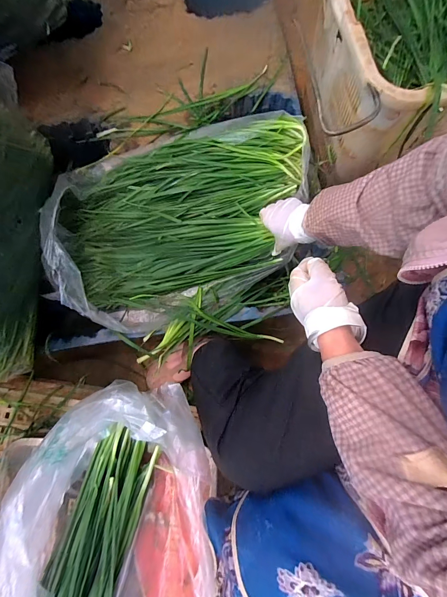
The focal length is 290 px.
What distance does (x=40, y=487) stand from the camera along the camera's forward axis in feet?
0.92

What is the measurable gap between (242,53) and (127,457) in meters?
0.96

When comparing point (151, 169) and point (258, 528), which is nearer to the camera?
point (258, 528)

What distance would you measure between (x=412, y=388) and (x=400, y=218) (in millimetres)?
186

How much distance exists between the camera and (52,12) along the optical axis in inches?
27.99

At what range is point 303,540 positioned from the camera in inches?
11.56

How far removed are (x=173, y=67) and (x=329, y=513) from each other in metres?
0.96

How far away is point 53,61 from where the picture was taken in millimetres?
721

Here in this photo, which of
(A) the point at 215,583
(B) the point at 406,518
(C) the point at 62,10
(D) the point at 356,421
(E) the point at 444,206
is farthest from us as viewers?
(C) the point at 62,10

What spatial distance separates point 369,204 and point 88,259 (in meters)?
0.54

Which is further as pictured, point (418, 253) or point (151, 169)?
point (151, 169)

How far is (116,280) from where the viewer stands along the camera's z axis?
1.997 feet

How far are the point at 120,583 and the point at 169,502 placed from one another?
0.10 m

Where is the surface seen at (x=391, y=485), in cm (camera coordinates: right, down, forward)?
(12.8, 14.3, 22.0)

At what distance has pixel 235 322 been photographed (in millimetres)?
602

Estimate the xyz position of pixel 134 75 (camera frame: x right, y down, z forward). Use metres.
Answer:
(-0.228, -0.573, 0.739)

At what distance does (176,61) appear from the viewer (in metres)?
0.75

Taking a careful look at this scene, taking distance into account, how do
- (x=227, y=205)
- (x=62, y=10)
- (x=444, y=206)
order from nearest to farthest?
(x=444, y=206) < (x=227, y=205) < (x=62, y=10)

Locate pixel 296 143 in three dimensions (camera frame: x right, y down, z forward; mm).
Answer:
(140, -295, 548)

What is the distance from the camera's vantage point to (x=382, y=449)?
237 mm

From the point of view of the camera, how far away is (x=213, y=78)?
735mm

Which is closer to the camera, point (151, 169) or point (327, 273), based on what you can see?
point (327, 273)

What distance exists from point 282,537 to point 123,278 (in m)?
0.50
